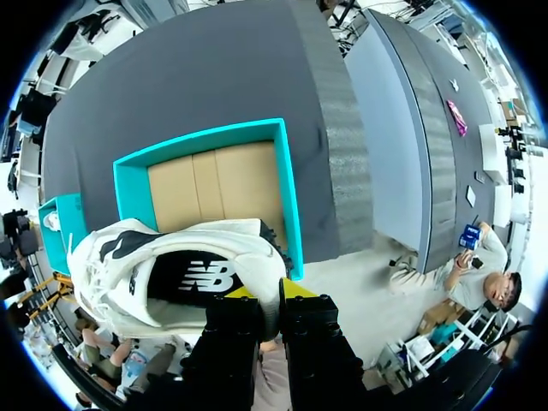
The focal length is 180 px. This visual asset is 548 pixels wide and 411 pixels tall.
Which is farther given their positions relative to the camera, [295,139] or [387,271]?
[387,271]

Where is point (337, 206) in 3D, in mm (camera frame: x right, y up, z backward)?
(173, 8, -461)

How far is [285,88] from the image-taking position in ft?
1.310

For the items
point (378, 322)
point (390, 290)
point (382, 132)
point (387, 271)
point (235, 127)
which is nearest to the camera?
point (235, 127)

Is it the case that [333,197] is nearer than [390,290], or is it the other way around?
[333,197]

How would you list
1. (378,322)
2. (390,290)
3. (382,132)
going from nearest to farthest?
1. (382,132)
2. (390,290)
3. (378,322)

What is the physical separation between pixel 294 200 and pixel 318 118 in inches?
10.25

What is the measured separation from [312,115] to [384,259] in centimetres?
149.5

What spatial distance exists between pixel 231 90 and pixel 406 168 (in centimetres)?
71.7

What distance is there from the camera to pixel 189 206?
1.407 ft

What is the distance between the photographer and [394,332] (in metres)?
1.593

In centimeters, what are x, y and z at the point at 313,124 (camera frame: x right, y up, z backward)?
(10.5, 21.8, -41.9)

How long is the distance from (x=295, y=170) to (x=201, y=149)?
0.768 ft

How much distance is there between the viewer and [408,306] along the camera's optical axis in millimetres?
1532

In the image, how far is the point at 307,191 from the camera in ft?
1.462

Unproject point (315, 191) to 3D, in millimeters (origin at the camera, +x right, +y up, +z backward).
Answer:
(108, 46, -447)

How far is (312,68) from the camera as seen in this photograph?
0.393m

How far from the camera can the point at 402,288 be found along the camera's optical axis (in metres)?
0.918

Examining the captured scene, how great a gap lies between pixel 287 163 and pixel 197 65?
0.428m

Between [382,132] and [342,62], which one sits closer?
[342,62]

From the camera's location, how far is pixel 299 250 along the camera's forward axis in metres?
0.320

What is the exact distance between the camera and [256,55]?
14.77 inches

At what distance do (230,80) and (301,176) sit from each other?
12.86 inches
